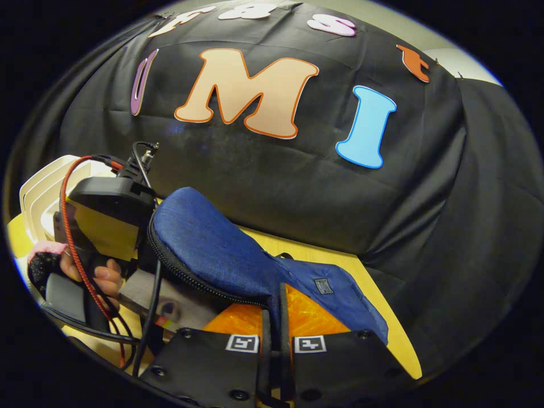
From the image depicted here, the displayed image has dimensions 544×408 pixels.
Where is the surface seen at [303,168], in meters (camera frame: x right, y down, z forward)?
(0.093, -0.120, 0.531)

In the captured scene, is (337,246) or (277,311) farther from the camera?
(337,246)

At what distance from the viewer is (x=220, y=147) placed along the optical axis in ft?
1.715

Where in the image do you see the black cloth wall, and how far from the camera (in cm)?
(312, 187), 55.1 cm

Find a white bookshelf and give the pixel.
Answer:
[42, 187]

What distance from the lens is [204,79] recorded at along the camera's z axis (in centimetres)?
41.0

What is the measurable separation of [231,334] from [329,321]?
2.41 inches

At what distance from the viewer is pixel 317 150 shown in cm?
50.6

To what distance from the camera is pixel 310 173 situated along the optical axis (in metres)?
0.535

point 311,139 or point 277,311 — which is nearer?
point 277,311

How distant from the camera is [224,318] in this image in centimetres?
9.0

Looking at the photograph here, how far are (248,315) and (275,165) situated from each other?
1.600 ft

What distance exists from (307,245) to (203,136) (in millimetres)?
543

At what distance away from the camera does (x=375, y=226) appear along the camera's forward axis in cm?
59.3

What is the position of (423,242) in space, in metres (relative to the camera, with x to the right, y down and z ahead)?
(0.681, 0.194, 0.599)

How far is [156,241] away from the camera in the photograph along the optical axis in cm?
10.5

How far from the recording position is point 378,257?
2.109 ft

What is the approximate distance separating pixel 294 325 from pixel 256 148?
51.1cm

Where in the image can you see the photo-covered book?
(170, 301)

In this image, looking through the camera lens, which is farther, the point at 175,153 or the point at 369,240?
the point at 369,240
